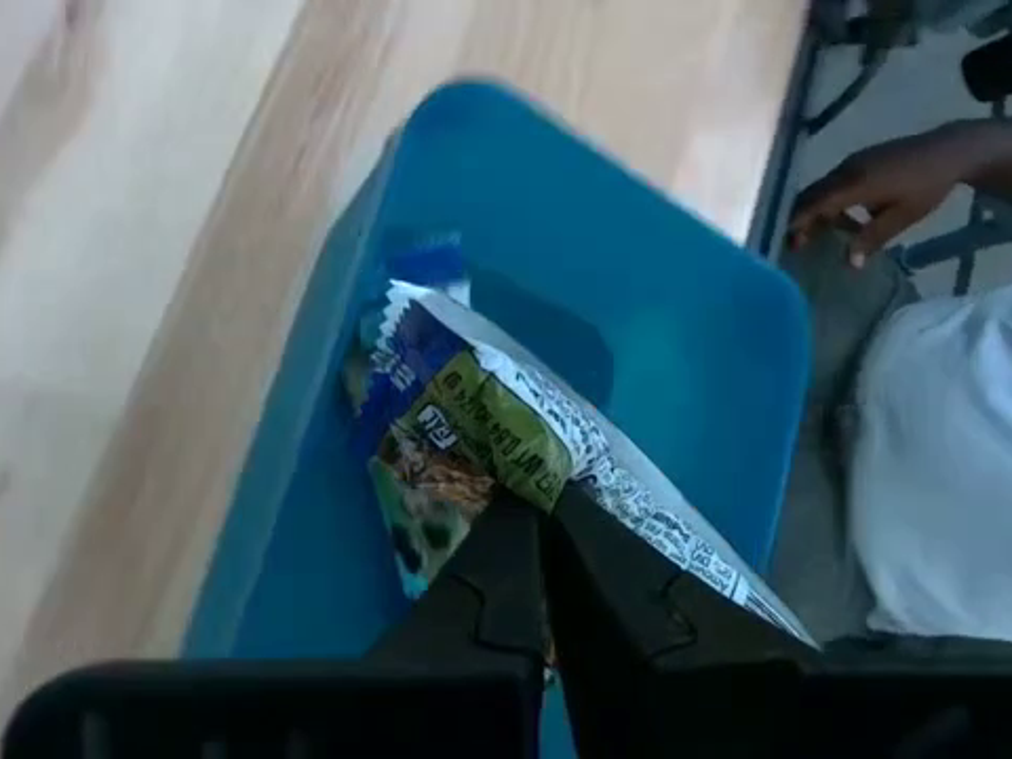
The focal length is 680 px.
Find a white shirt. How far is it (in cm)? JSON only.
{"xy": [994, 466], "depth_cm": 52.8}
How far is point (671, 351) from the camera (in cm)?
22.3
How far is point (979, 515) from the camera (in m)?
0.541
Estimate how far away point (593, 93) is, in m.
0.250
